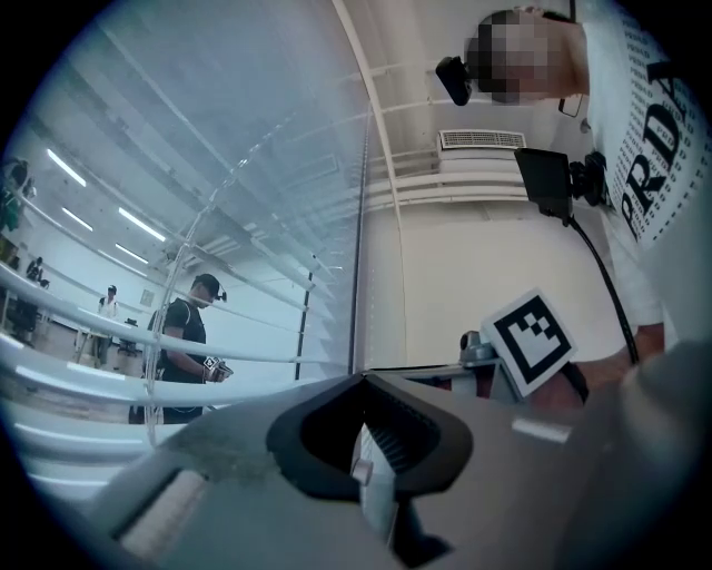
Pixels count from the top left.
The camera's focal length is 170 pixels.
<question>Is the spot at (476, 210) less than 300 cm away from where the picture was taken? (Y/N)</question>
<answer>Y</answer>
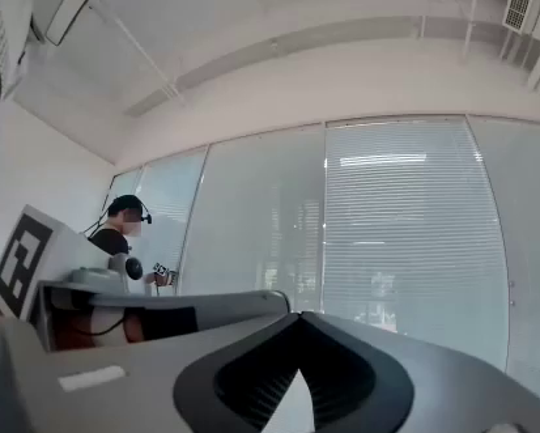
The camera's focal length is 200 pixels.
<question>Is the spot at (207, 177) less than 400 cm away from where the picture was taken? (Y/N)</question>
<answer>Y</answer>
